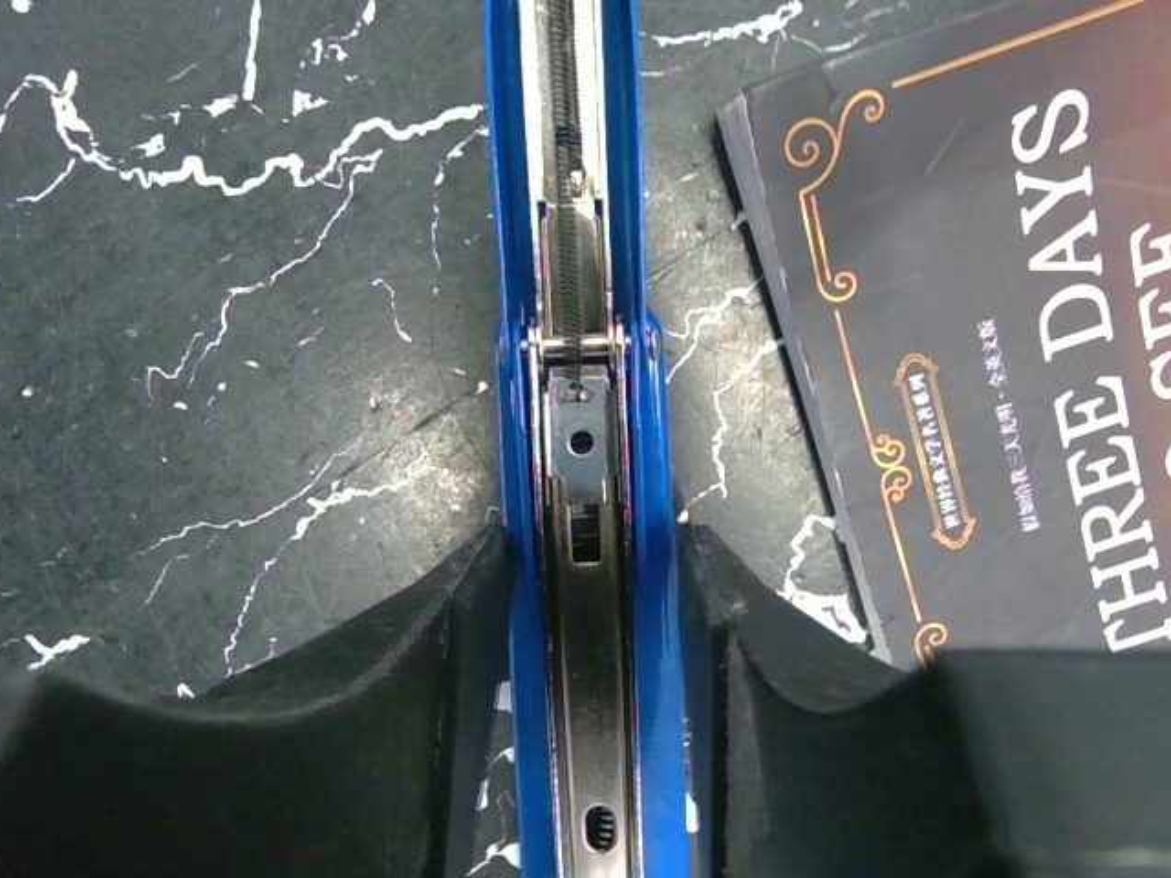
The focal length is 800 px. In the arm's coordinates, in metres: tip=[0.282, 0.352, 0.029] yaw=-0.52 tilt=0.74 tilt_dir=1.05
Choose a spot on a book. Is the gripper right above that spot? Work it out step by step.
Book: pixel (1137, 366)
Going straight down, the gripper lands at: (591, 540)
Offset right in the picture ≈ 0.102 m
Offset up in the picture ≈ 0.033 m
Picture right, in the arm's axes = (cos(yaw), sin(yaw)) = (cos(-0.52), sin(-0.52)) = (0.868, -0.497)
Picture up, in the arm's axes = (-sin(yaw), cos(yaw)) = (0.497, 0.868)
Move = offset right × picture right + offset up × picture up = 0.102 × (0.868, -0.497) + 0.033 × (0.497, 0.868) = (0.105, -0.022) m
Target = tip + move = (0.282, 0.352) + (0.105, -0.022) = (0.387, 0.330) m
Length of the move = √(0.105² + (-0.022)²) = 0.107 m
Lined up (within 0.02 m)? 0.107 ≥ 0.02, so no
